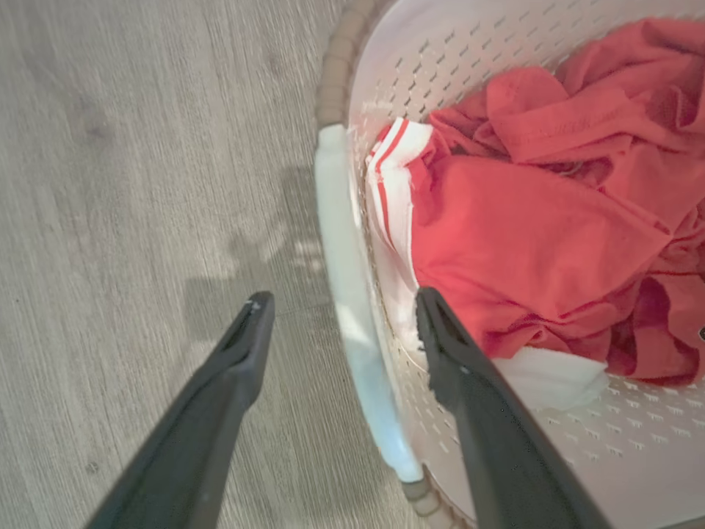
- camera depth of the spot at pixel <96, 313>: 28 centimeters.
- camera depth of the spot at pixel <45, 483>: 29 centimeters.
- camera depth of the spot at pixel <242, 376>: 8 centimeters.
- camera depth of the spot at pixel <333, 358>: 29 centimeters.
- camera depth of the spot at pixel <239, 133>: 28 centimeters.
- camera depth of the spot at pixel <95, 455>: 29 centimeters.
